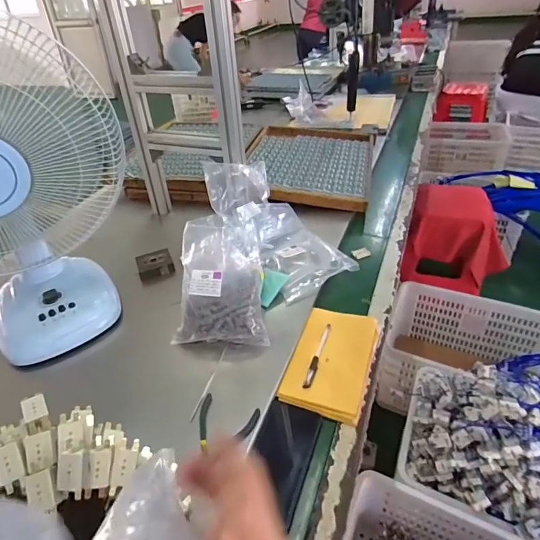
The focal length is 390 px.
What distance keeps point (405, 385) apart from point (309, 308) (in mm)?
745

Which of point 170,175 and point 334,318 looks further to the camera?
point 170,175

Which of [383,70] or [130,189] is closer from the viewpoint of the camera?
[130,189]

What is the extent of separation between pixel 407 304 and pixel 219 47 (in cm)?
127.1

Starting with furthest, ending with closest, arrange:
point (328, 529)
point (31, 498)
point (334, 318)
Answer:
point (334, 318), point (328, 529), point (31, 498)

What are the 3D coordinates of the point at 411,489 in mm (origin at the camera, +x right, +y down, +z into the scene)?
(338, 526, 993)

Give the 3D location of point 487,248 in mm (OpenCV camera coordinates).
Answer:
(887, -90, 1636)

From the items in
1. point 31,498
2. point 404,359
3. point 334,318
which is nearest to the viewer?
point 31,498

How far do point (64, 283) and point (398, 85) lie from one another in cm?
196.8

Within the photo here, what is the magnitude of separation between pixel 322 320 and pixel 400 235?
0.38 meters

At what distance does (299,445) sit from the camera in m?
0.59

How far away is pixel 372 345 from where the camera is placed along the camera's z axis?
716 mm

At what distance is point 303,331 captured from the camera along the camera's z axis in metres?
0.75

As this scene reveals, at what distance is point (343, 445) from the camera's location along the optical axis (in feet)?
1.92

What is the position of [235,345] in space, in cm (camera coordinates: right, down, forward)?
(-6.4, 13.8, 73.0)

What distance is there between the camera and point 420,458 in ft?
3.71

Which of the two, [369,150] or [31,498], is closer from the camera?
[31,498]

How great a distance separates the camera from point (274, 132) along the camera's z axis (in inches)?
58.49

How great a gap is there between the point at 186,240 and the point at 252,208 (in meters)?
0.25

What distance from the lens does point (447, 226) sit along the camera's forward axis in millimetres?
1615

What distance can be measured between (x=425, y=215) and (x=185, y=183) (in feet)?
3.35

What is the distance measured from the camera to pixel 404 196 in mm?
1155

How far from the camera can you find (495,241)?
163.1 centimetres
